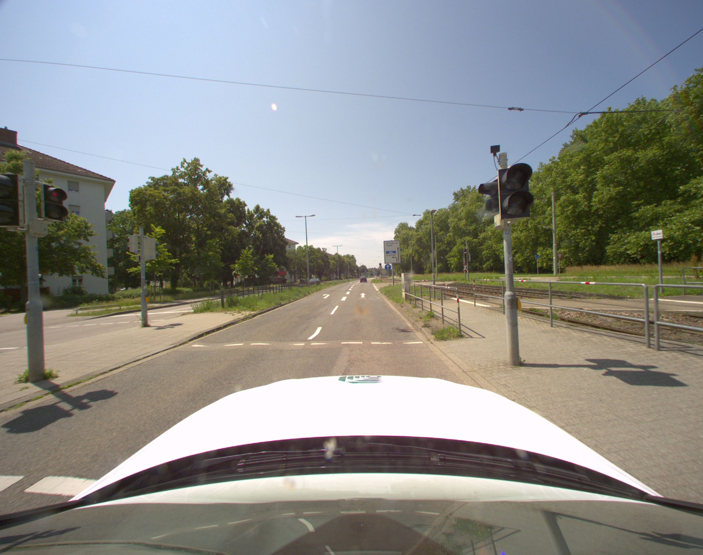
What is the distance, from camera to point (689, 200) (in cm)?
2951

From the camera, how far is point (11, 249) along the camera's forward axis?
59.6 feet

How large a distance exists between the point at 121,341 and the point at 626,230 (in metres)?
45.6

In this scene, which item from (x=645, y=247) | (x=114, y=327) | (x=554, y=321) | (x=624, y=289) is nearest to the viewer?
(x=554, y=321)

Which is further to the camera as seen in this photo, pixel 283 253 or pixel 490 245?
pixel 490 245

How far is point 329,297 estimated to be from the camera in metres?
18.8

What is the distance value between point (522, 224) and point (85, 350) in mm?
54773

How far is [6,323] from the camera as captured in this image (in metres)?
12.5

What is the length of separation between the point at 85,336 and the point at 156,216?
22.9 m

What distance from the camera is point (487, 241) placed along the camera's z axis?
227ft

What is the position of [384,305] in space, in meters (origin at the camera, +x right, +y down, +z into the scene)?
(1.43, 1.49, 13.52)

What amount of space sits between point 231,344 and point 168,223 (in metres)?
28.4

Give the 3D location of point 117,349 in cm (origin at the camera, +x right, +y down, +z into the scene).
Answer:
(-516, 156, 567)

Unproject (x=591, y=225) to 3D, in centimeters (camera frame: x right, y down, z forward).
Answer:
(3069, -653, 3434)

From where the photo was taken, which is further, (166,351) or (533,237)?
(533,237)

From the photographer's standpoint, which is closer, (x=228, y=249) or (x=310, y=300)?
(x=310, y=300)

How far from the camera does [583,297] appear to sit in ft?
36.9

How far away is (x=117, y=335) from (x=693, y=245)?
43.1m

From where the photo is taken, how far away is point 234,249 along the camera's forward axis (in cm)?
4227

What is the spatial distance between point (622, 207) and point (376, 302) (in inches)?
1491

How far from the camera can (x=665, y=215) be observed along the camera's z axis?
29.4 metres

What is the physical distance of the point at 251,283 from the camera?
47.2 metres

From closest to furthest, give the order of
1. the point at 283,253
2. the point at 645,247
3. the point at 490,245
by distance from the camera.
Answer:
the point at 645,247
the point at 283,253
the point at 490,245
